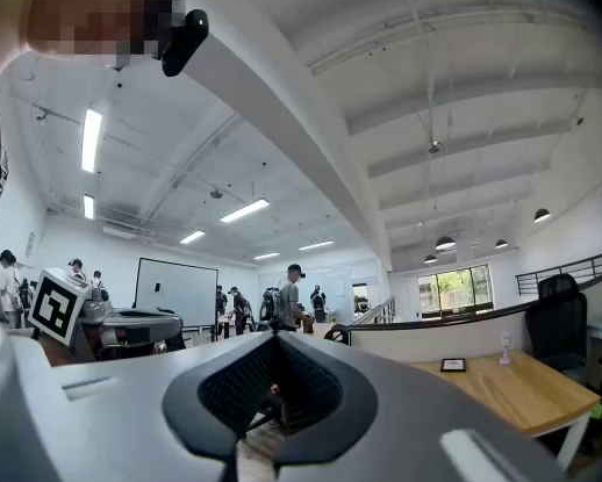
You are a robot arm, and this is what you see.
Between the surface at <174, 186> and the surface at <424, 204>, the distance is 6.47 m.
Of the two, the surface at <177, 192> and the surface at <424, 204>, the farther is the surface at <424, 204>.
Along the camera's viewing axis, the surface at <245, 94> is 0.68 m out.
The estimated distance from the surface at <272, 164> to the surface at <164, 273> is 2.63 m.
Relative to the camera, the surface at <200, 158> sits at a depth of 2.51 m.
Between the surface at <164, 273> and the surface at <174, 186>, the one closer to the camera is the surface at <164, 273>.
